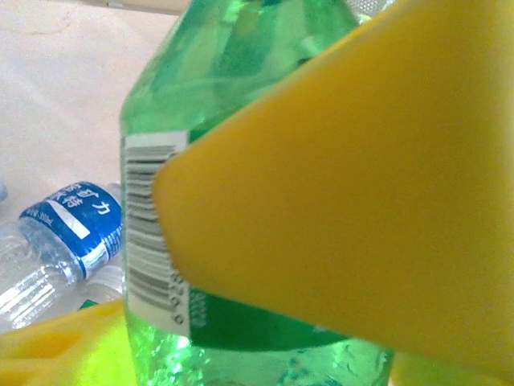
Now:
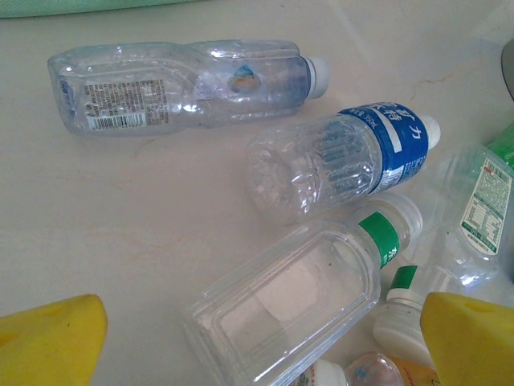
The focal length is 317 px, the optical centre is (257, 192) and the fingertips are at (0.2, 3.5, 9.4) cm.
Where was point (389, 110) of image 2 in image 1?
[70, 196]
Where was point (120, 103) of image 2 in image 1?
out of view
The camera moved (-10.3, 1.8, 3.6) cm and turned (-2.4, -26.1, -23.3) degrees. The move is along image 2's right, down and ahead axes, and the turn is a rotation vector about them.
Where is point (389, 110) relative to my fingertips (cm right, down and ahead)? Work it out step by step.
Same point in image 1: (70, 196)
Lens distortion: small
Without the rotation = (70, 196) rotated by (2.4, 26.1, 23.3) degrees = (243, 145)
Disparity in x = 243 - 389 = -146 px
Pixels from centre = 243 - 257 = -14 px
Depth = (focal length * move right - pixels from centre * move ahead) / disparity = (317 * (-10.3) - (-14) * 3.6) / (-146) = (-3265.1 - (-50.4)) / (-146) = -3214.7 / (-146) = 22.0 cm
Right of the camera = (x - centre x) * depth / focal length = (389 - 257) * 22.0 / 317 = 9.2 cm
Down from the camera = (y - centre y) * depth / focal length = (110 - 192) * 22.0 / 317 = -5.7 cm
From the fingertips = (right, down, depth) - fingertips = (9.2, -5.7, 22.0) - (0.2, 3.5, 9.4) = (9.0, -9.2, 12.6) cm
Between the fingers? no
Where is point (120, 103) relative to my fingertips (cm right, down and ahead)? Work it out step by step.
Same point in image 1: out of view, so can't triangulate
Depth ~ 16.8 cm
Right of the camera ~ -7.4 cm
Down from the camera ~ -4.8 cm
From the fingertips = (right, down, depth) - fingertips = (-7.4, -4.8, 16.8) - (0.2, 3.5, 9.4) = (-7.6, -8.3, 7.4) cm
Between the fingers? no
